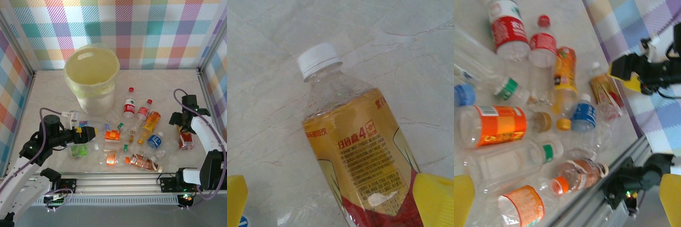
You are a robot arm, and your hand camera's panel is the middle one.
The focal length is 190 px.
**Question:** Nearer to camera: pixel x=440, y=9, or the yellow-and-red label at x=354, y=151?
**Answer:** It's the yellow-and-red label at x=354, y=151.

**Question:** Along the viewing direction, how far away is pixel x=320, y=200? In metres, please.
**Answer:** Looks like 0.184 metres.

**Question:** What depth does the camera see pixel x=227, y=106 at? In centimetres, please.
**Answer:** It's 17.0 centimetres away.

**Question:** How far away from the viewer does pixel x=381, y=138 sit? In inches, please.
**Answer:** About 4.6 inches from the camera.

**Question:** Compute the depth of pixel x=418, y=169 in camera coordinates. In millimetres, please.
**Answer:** About 134 millimetres from the camera.

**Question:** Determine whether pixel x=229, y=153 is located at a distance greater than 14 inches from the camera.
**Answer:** No

